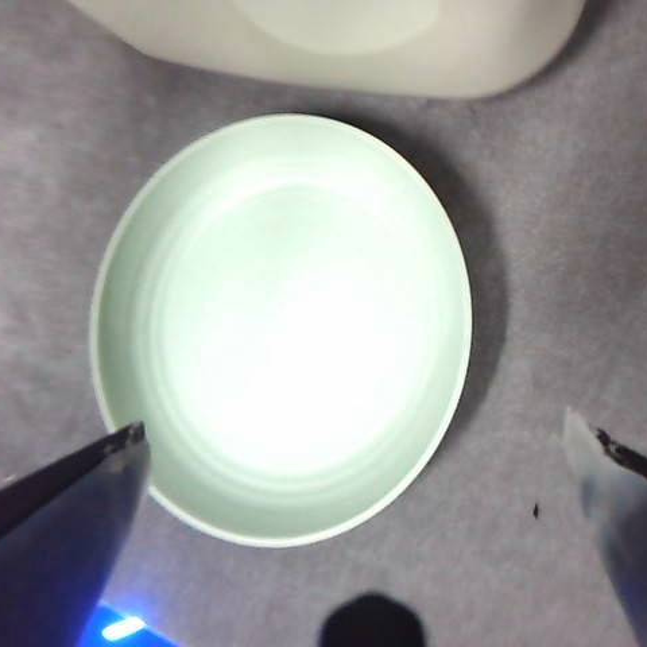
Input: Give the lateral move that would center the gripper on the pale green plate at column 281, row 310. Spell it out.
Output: left by four centimetres
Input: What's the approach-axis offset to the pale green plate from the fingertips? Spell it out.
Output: seventeen centimetres
